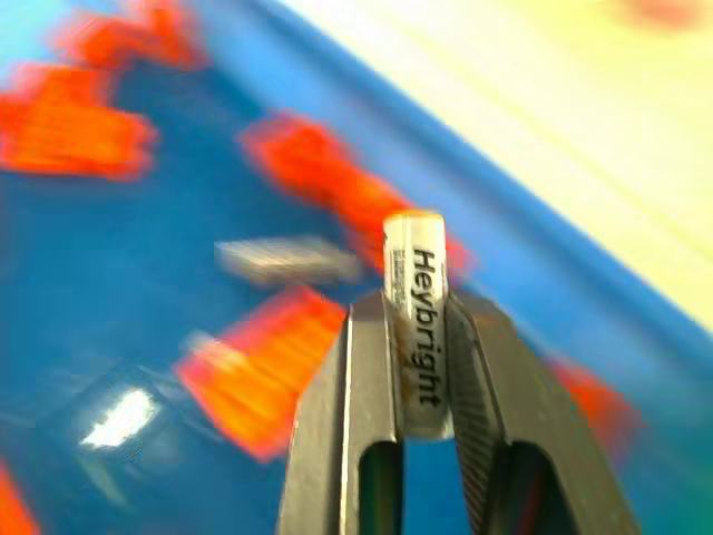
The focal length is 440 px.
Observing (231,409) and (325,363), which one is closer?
(325,363)

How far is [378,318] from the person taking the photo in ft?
0.253

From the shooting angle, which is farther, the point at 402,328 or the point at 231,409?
the point at 231,409

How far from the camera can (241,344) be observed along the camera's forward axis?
165 mm

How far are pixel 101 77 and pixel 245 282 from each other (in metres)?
0.139

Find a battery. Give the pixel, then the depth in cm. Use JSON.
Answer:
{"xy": [416, 322], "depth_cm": 8.8}

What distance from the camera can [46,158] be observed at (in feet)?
0.661

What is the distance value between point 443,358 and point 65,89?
9.13 inches

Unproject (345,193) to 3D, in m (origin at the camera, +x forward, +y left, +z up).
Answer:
(0.199, 0.002, 0.033)

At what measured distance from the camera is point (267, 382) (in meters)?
0.154

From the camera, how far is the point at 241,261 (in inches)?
7.46

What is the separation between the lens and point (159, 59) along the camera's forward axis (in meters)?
0.231

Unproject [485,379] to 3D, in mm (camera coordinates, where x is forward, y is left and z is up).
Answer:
(65, -20, -17)

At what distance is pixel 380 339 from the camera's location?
72mm

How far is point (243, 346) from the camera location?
16.4 cm

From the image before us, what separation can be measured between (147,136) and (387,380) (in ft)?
0.652

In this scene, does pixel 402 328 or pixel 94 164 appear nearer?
pixel 402 328
